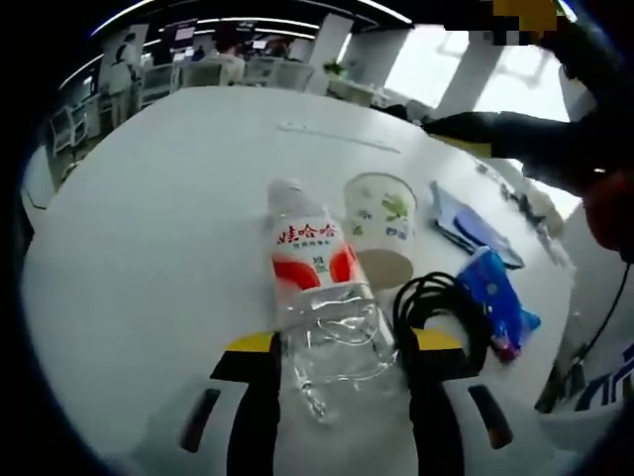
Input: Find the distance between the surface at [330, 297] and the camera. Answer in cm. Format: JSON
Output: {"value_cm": 9.7}
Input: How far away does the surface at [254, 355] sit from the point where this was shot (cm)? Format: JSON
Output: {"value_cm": 7.8}
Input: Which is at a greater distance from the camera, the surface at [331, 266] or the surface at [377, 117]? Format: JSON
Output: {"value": "surface at [377, 117]"}
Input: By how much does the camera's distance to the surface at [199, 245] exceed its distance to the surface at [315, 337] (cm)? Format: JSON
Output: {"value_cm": 5.3}
